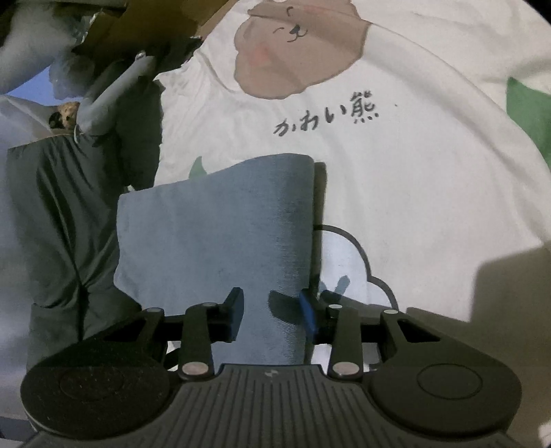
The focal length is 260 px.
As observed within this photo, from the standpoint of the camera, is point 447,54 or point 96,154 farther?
point 96,154

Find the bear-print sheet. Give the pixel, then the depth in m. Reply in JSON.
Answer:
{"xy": [413, 172], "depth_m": 0.118}

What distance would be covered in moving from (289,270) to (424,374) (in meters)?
0.105

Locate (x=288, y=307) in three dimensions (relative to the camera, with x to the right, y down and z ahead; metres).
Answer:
(0.007, 0.042, 0.150)

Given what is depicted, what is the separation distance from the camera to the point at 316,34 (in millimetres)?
163

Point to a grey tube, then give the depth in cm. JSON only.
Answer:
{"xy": [113, 90], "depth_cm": 42.4}

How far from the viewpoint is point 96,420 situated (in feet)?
0.104

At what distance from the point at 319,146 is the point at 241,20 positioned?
0.275m

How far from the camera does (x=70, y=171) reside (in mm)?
517

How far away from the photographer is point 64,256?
0.534 m

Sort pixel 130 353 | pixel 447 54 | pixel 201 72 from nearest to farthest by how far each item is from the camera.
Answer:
pixel 130 353
pixel 447 54
pixel 201 72

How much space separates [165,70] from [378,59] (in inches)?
20.13

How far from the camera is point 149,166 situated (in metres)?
0.475

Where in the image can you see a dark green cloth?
(51, 224)

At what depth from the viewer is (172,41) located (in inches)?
18.86

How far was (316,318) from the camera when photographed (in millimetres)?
97

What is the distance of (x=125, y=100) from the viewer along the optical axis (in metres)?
0.439

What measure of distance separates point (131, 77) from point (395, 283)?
2.049 ft

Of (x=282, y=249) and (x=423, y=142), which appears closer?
(x=423, y=142)

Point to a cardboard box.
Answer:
[144, 28]

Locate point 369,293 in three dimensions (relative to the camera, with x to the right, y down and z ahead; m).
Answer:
(0.053, 0.032, 0.138)
